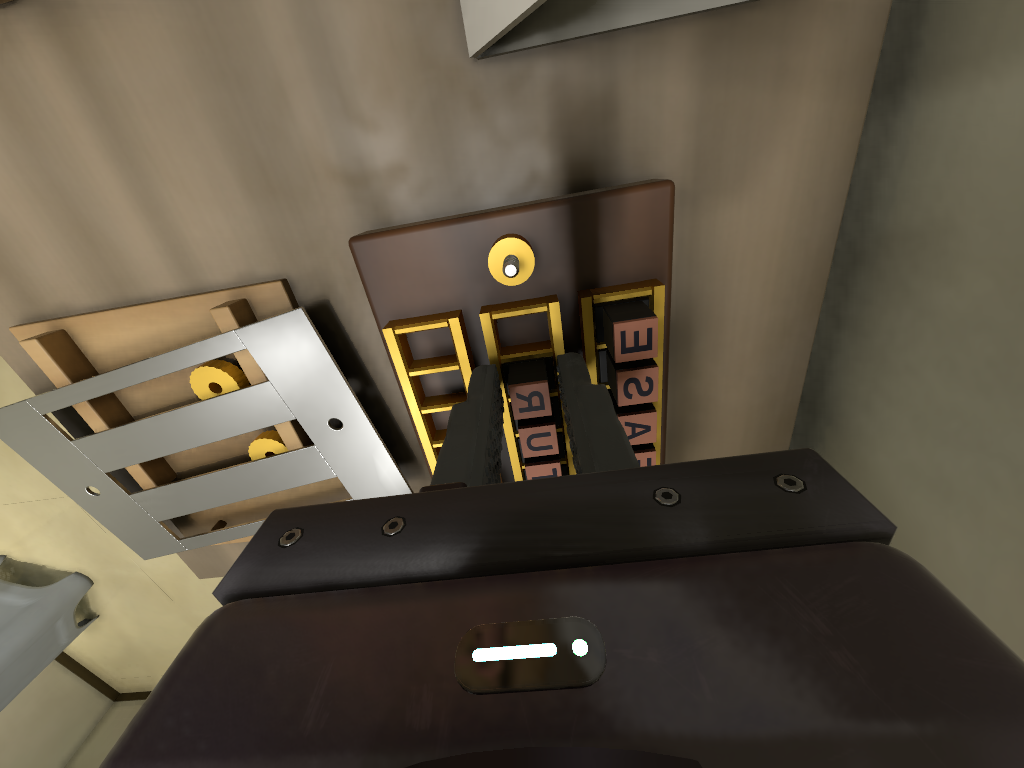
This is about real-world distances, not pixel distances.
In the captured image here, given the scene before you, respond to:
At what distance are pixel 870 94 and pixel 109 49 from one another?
294 millimetres

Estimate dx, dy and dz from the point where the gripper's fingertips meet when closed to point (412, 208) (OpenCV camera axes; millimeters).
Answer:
(-52, -77, 7)

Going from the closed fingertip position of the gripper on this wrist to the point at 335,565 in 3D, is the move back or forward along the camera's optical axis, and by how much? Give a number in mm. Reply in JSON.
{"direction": "back", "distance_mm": 97}

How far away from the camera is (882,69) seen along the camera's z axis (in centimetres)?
15.9

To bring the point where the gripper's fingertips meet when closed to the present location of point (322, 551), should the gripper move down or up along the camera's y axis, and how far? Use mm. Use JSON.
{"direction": "down", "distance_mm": 32}

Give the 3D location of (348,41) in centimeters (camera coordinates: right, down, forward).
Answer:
(-6.1, -12.9, 14.3)

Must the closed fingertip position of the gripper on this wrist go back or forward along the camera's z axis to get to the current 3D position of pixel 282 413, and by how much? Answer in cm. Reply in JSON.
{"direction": "forward", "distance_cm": 3.5}

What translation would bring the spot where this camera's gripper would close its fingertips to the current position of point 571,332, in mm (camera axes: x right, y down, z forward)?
(20, -21, 9)

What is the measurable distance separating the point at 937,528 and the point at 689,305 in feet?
0.459

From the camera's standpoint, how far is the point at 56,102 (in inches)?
6.05

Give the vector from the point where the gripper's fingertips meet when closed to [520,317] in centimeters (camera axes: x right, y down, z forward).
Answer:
(-0.4, -2.8, 0.6)

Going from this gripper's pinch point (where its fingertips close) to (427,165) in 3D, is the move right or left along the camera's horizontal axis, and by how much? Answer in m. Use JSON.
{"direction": "left", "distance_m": 0.043}

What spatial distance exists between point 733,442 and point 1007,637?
0.387 ft

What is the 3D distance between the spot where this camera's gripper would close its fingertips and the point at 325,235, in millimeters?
116

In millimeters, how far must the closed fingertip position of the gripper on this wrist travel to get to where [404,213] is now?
94

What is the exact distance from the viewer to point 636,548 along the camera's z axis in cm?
6.0

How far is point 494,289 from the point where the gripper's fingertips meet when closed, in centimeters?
4.1

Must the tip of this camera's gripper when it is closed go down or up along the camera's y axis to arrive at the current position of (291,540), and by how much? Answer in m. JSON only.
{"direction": "down", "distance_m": 0.032}

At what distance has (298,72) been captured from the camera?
148 millimetres

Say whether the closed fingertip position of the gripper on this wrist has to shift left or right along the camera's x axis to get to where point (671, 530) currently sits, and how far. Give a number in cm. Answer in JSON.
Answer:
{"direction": "right", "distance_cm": 1.8}
